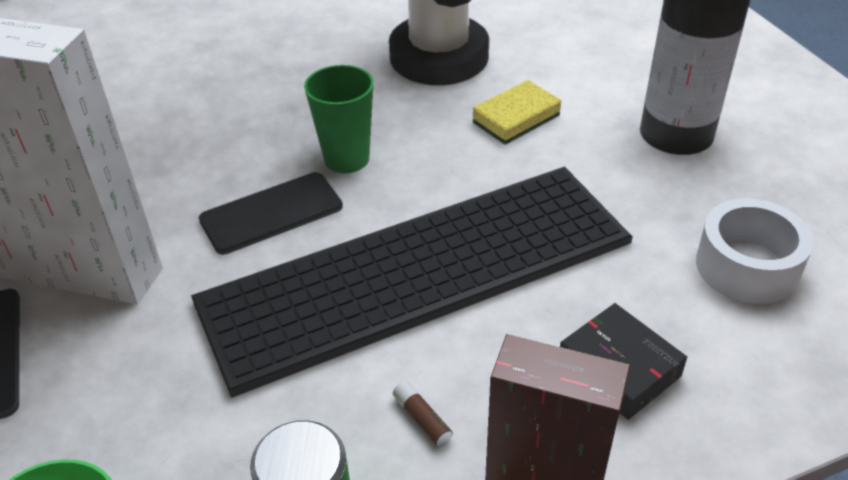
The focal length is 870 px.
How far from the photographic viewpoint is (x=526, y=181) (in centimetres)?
96.8

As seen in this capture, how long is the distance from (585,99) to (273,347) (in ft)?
1.745

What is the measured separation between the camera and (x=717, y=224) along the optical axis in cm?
86.2

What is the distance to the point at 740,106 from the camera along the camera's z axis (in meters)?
1.084

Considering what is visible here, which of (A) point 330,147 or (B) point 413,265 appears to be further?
(A) point 330,147

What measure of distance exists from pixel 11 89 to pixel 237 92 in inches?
17.45

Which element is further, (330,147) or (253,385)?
(330,147)

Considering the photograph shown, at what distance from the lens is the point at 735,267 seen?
829mm

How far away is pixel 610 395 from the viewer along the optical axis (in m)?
0.567

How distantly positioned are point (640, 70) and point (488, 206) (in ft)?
1.166

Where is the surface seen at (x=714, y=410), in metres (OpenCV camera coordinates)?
(0.254, 0.149, 0.762)

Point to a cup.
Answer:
[342, 119]

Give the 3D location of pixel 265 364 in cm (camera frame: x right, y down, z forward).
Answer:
(-14.3, 11.3, 78.8)

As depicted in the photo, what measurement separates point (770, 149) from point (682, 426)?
0.422 metres

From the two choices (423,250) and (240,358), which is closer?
(240,358)

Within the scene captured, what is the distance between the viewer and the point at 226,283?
0.866 meters

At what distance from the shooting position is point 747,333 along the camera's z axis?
0.823 m

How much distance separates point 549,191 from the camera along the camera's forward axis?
3.119 ft
